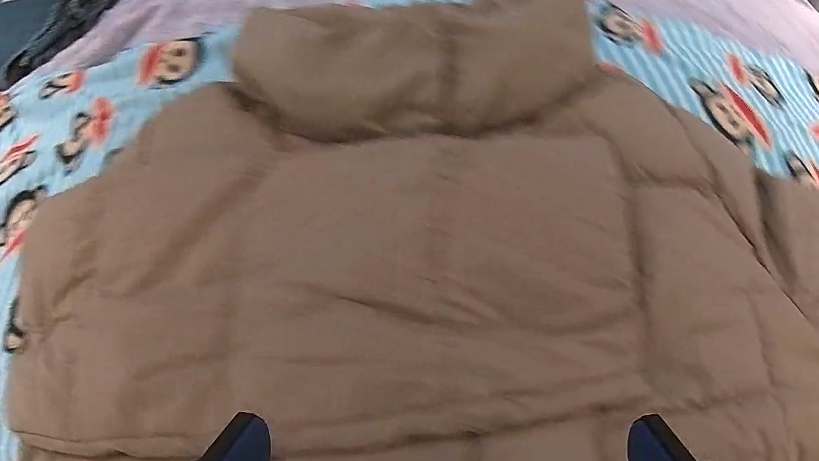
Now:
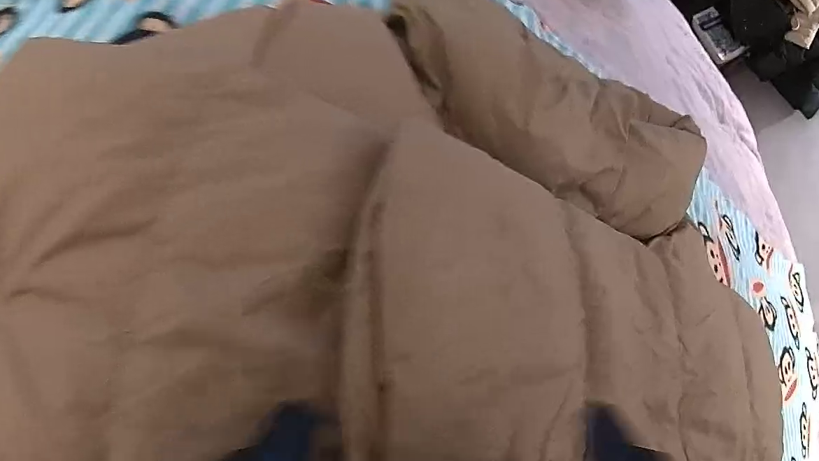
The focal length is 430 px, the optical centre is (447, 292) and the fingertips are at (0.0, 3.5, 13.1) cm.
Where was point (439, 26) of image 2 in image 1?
[241, 65]
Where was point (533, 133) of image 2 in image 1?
[322, 92]
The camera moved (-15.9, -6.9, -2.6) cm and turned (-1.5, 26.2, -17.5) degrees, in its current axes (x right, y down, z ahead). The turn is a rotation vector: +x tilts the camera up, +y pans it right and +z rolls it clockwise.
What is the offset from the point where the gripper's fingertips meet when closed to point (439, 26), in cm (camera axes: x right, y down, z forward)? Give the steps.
Same point in image 1: (241, 65)
Lens distortion: too large to triangulate
Depth by eye ≈ 17.6 cm
Right of the camera ≈ -0.4 cm
Down from the camera ≈ -12.6 cm
From the fingertips = (right, down, depth) - fingertips = (-0.4, -12.6, 17.6) - (0.0, 3.5, 13.1) = (-0.4, -16.1, 4.5) cm
Between the fingers? no
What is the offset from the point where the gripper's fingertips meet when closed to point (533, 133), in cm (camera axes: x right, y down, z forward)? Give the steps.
Same point in image 1: (322, 92)
Lens distortion: large, but it has little effect on this depth
Without the rotation = (322, 92) rotated by (1.5, -26.2, 17.5) degrees = (153, -45)
Parallax in x = 153 - 533 = -380 px
Pixels from centre = 153 - 447 = -294 px
Depth = (focal length × move right - pixels from centre × move ahead) / parallax = (430 × (-15.9) - (-294) × (-2.6)) / (-380) = (-6837 - 764.4) / (-380) = -7601.4 / (-380) = 20.0 cm
Right of the camera ≈ 4.3 cm
Down from the camera ≈ -7.9 cm
From the fingertips = (right, down, depth) - fingertips = (4.3, -7.9, 20.0) - (0.0, 3.5, 13.1) = (4.3, -11.4, 6.9) cm
Between the fingers? no
